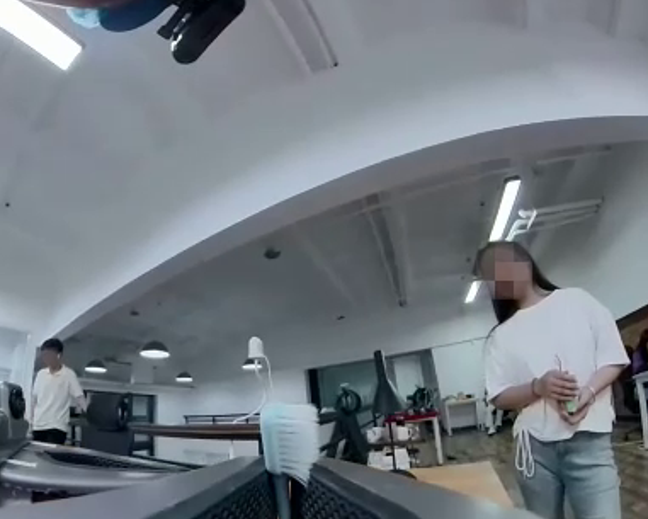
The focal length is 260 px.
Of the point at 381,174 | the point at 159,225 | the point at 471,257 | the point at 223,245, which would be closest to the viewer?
the point at 381,174

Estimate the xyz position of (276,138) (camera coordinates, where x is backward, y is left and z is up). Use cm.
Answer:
(-173.3, 30.4, 83.5)

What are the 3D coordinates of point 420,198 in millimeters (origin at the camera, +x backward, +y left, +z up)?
(-3404, -1264, 823)

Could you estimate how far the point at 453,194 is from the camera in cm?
337.3

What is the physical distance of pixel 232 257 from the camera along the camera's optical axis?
3.621 m

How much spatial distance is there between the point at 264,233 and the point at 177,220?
2.531 ft

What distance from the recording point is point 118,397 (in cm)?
71.6

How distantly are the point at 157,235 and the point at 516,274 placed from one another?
226.9cm

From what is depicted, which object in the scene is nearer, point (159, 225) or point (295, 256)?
point (159, 225)

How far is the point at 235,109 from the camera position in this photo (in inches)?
79.34

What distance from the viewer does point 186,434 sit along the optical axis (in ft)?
3.337

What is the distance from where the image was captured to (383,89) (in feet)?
5.261

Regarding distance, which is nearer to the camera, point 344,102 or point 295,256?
point 344,102

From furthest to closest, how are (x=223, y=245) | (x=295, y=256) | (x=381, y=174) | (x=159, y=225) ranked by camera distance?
(x=295, y=256) → (x=159, y=225) → (x=223, y=245) → (x=381, y=174)

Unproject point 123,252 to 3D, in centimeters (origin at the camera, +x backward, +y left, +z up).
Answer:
(-201.8, 185.6, 15.2)

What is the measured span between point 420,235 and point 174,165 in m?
3.452

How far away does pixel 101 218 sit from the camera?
2.348 m

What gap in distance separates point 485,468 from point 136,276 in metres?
2.429

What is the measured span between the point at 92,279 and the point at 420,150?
3.159 m

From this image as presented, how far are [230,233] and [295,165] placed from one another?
56.3 centimetres

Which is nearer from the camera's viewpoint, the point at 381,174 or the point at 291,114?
the point at 381,174

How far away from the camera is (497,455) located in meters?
2.457

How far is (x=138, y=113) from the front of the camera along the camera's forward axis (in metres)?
1.781
